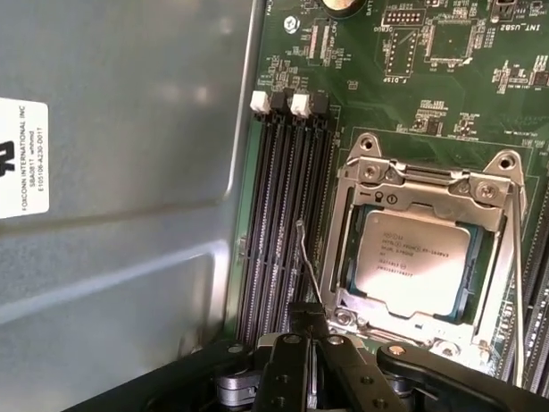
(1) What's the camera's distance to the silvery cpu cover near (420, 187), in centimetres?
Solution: Depth: 14.6 cm.
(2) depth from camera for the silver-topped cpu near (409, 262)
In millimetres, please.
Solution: The camera is 149 mm from the silver-topped cpu near (409, 262).
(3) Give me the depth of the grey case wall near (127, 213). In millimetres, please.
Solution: 127 mm or so.
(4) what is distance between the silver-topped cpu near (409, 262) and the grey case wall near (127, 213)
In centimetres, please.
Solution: Close to 11.5 cm.
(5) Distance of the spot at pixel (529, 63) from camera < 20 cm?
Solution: Yes
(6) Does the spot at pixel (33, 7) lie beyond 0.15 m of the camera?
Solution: No
